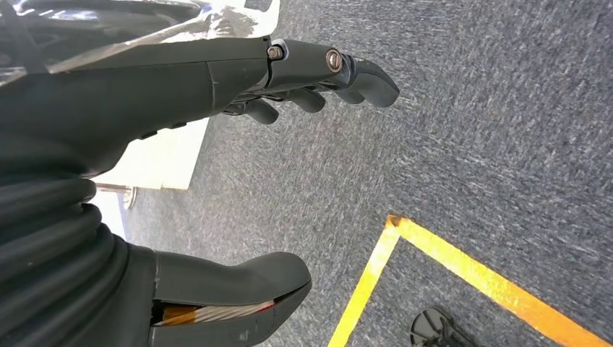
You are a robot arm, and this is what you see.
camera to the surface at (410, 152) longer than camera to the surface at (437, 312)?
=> yes
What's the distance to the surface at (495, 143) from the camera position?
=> approx. 51.3 cm
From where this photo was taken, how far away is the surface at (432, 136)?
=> approx. 59.2 cm
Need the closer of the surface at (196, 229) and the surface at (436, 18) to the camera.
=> the surface at (436, 18)
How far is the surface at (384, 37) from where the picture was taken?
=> approx. 70.3 cm
